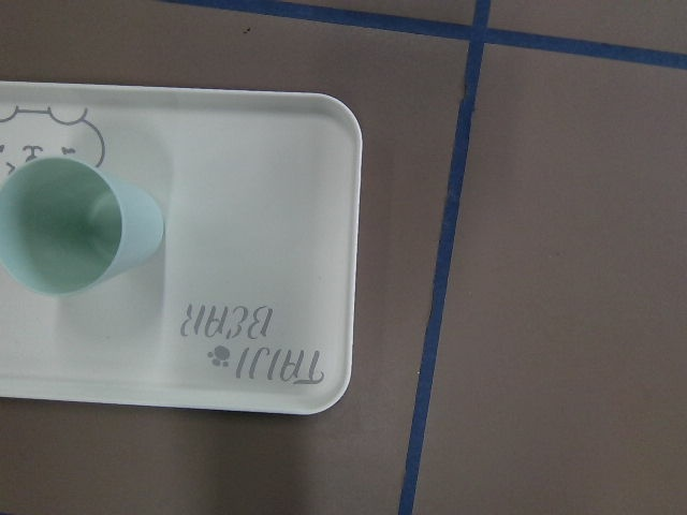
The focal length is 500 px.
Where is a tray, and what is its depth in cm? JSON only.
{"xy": [234, 321], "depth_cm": 35.8}
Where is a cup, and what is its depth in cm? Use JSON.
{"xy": [77, 224], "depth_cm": 34.2}
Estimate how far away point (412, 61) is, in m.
0.343
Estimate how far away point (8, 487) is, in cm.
37.1
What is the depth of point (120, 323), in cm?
35.9
